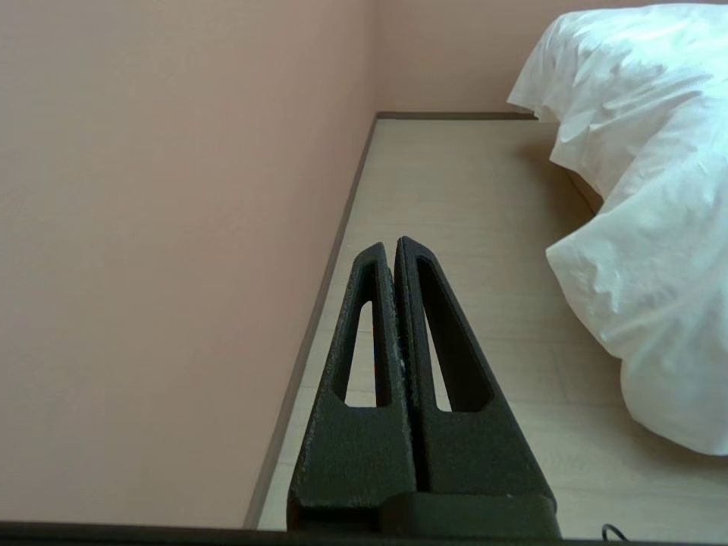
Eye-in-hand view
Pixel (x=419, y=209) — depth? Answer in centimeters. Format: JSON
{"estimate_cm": 186}
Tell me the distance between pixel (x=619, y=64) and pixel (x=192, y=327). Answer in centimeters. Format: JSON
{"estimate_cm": 107}
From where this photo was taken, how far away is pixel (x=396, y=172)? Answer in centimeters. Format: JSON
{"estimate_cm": 221}
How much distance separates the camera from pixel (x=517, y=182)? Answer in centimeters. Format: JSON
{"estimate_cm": 210}
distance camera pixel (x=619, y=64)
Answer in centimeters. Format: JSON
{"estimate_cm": 110}
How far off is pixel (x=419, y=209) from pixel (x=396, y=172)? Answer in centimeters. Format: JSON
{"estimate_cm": 42}
